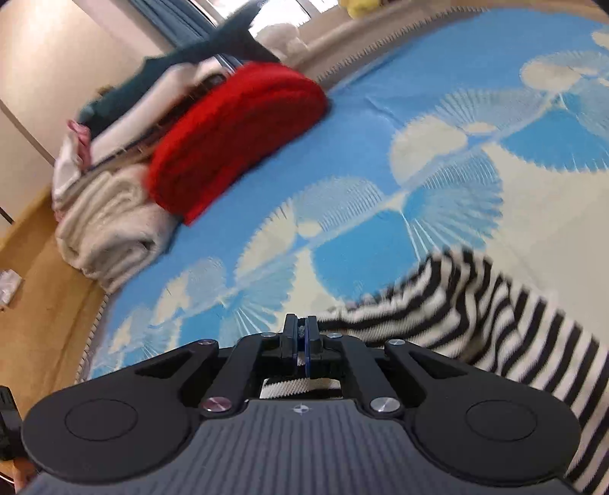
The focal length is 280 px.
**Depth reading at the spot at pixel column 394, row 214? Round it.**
about 0.33 meters

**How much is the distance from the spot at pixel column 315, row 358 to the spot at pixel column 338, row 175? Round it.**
about 0.42 meters

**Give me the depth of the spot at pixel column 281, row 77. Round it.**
about 0.63 meters

